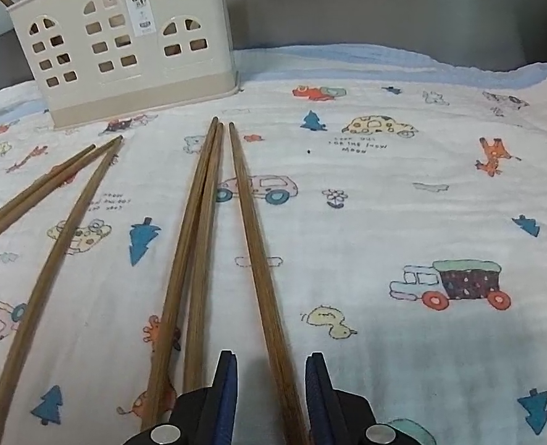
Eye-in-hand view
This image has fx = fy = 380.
Next: pixel column 39, row 217 or pixel column 229, row 385, which is closer to the camera? Return JSON. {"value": "pixel column 229, row 385"}
Next: pixel column 17, row 363 or pixel column 173, row 190, which is closer to the camera? Return JSON. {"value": "pixel column 17, row 363"}
Next: pixel column 267, row 109 or pixel column 491, row 387, which is closer to the camera? Return JSON. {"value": "pixel column 491, row 387"}
Would pixel column 288, row 405 be more than 200 mm from the camera in this shot? Return JSON. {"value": false}
Based on this photo, what's the distance between pixel column 173, row 190 and pixel column 267, row 109 (millimeters)? Return JSON. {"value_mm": 116}
Estimate the true distance between pixel column 491, row 387 and pixel column 229, row 385. Give it in millimeters. Return JSON. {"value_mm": 99}
Distance between pixel column 39, row 217 and pixel column 17, row 363 please
Give it in millimeters. Return JSON. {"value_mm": 116}
